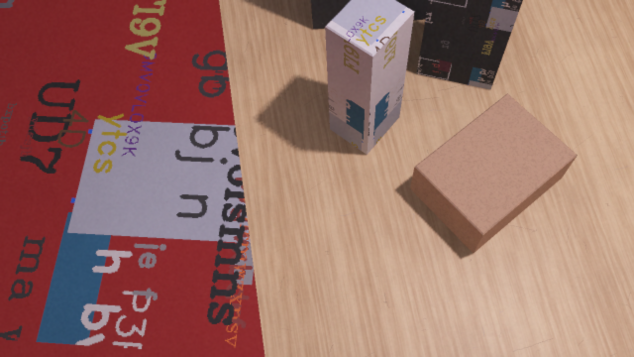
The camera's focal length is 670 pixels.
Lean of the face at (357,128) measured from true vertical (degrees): 0 degrees
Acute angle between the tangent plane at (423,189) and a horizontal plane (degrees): 90 degrees
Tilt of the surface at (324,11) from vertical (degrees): 0 degrees
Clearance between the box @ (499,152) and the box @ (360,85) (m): 0.037 meters
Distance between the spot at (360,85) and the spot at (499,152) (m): 0.099 meters
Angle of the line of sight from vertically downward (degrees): 25 degrees
